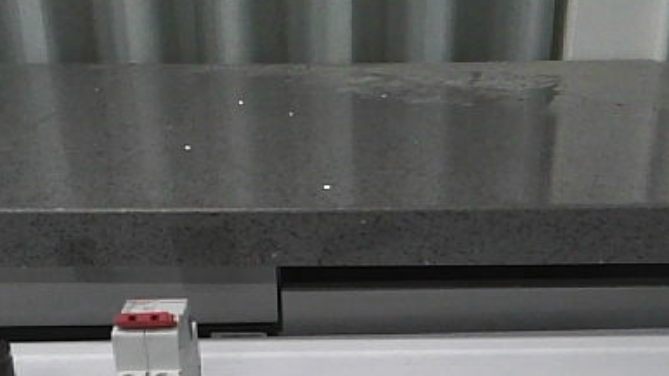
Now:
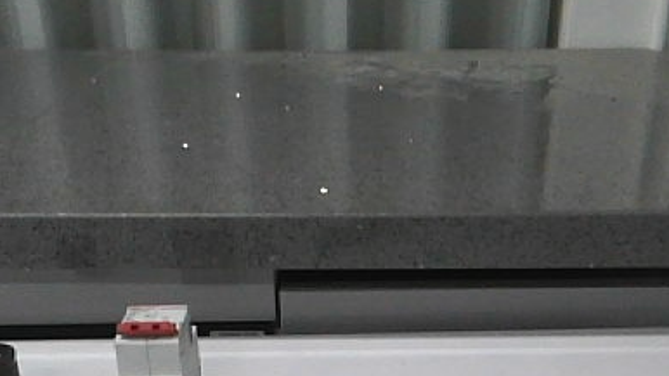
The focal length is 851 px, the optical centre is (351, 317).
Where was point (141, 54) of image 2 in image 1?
[144, 67]
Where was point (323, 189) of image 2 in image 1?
[326, 186]
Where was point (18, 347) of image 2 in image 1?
[14, 347]
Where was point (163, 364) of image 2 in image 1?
[162, 358]
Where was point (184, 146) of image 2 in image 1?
[186, 148]
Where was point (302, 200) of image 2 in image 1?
[305, 195]
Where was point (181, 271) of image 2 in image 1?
[181, 269]
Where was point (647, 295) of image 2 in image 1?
[658, 294]
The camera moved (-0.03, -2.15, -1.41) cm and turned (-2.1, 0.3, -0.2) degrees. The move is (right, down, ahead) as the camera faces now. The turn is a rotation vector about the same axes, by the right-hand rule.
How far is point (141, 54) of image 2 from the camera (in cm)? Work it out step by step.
In image 1: (144, 67)
Lens distortion: small
With the camera's turn undone = (144, 67) rotated by (2.1, -0.3, 0.2) degrees = (138, 32)
Parallax in y = 32 - 54 = -22 px
Pixels from centre = 32 - 317 = -285 px
Depth = (focal length * move down - pixels from centre * move ahead) / parallax = (851 * (-2.15) - (-285) * (-1.41)) / (-22) = (-1829.65 - 401.85) / (-22) = -2231.5 / (-22) = 101.4 cm
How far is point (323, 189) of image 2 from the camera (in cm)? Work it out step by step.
In image 1: (326, 186)
Lens distortion: small
With the camera's turn undone = (326, 186) rotated by (2.1, -0.3, 0.2) degrees = (322, 154)
Parallax in y = 154 - 189 = -35 px
Pixels from centre = 154 - 317 = -163 px
Depth = (focal length * move down - pixels from centre * move ahead) / parallax = (851 * (-2.15) - (-163) * (-1.41)) / (-35) = (-1829.65 - 229.83) / (-35) = -2059.48 / (-35) = 58.8 cm
